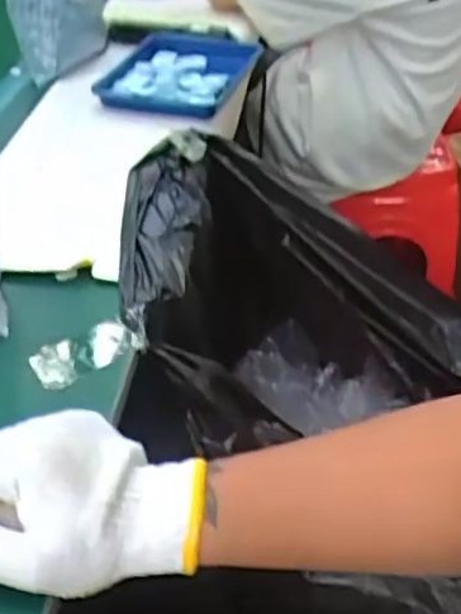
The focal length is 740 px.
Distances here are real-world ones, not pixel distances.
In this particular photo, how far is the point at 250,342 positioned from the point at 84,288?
44.7 centimetres

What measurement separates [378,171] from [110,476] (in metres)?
0.997

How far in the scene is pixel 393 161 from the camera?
4.173 ft

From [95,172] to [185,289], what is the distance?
0.469 metres

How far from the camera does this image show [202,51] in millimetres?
1007

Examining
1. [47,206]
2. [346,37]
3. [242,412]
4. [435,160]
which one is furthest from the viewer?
[435,160]

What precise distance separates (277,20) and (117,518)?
3.395ft

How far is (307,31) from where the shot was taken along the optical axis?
1.240 meters

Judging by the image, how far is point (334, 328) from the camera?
1010mm

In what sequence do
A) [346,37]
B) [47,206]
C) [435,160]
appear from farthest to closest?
1. [435,160]
2. [346,37]
3. [47,206]

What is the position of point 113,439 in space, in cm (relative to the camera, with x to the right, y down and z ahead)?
(-6.9, 7.8, 43.1)

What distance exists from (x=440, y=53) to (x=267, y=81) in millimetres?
308

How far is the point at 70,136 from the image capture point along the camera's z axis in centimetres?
97.2

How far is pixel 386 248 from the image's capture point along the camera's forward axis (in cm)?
139.8

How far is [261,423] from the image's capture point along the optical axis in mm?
626

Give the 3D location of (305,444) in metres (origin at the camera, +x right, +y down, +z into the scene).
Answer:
(0.045, 0.082, 0.437)

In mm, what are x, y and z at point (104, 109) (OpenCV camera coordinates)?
(-155, -243, 908)

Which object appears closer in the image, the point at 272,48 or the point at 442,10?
the point at 442,10

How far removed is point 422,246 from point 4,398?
1053 millimetres

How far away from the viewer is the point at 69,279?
62.4cm

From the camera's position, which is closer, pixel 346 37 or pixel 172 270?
pixel 172 270

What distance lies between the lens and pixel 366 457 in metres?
0.397

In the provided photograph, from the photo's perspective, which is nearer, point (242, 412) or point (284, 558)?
point (284, 558)
